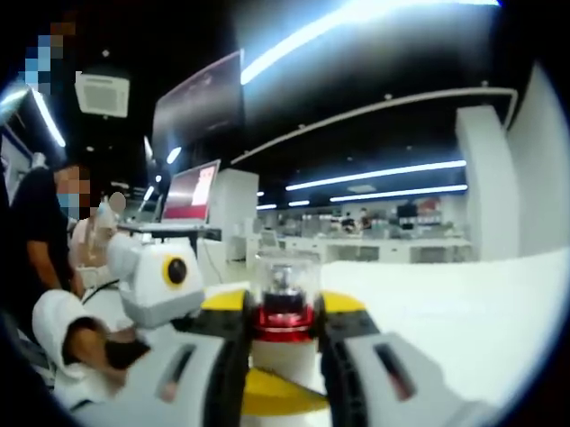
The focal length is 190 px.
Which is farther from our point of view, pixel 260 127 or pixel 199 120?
pixel 260 127

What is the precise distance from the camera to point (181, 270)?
0.140 metres

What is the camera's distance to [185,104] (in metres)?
0.661

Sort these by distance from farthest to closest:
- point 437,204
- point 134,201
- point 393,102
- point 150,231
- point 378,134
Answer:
point 134,201
point 437,204
point 378,134
point 393,102
point 150,231

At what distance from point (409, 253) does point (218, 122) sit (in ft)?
7.554

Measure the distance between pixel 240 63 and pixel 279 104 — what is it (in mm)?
2366

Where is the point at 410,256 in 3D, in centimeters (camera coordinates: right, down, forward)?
(152.2, 52.6, 189.1)

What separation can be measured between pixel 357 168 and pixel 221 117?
187.35 inches

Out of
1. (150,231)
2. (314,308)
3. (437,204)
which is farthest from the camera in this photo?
(437,204)

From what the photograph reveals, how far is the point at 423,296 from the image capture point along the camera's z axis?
36.3cm

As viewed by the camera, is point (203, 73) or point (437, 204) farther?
point (437, 204)

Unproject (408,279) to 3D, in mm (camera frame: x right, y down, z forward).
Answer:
(439, 237, 538)

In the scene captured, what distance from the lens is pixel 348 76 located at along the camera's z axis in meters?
1.837

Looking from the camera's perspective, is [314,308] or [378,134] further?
[378,134]

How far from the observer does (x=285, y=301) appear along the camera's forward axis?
85 mm

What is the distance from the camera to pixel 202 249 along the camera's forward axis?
1902 millimetres

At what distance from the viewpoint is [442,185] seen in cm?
399.1

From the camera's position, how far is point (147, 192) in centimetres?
444.1

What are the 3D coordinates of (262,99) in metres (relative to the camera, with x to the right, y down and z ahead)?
(-0.346, -1.752, 2.512)

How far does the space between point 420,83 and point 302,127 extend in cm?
217.6

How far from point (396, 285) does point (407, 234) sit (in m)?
4.575

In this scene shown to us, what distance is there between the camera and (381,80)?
5.735ft

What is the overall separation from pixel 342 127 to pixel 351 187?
2.248m
